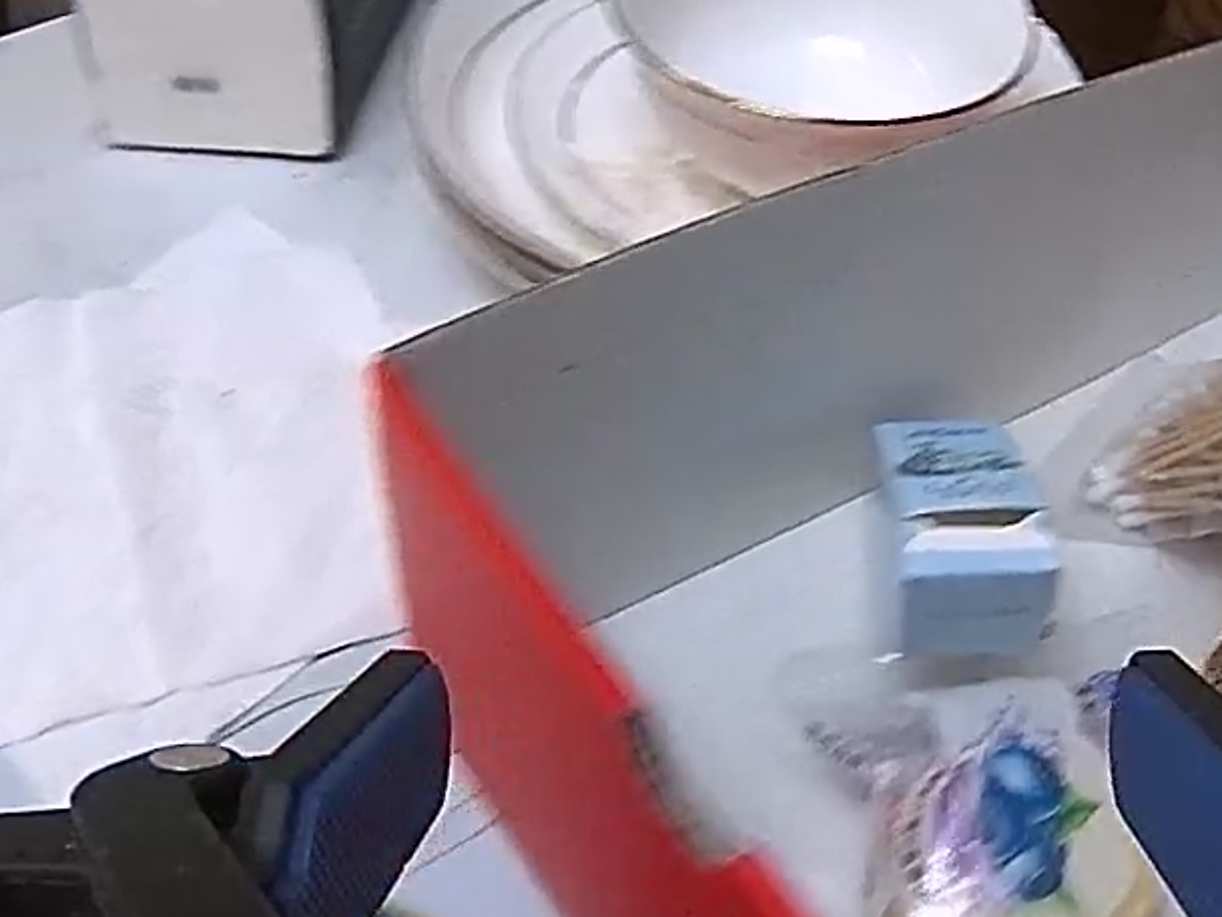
Tell me the distance from the viewpoint to the small light-blue essential-oil box at (x=960, y=508). Round it. about 11 inches
Distance of the white napkin at (x=113, y=500) from the lens? Round it. about 14 inches
The small light-blue essential-oil box at (x=960, y=508) less wide than 3.2 inches? (Y/N) Y
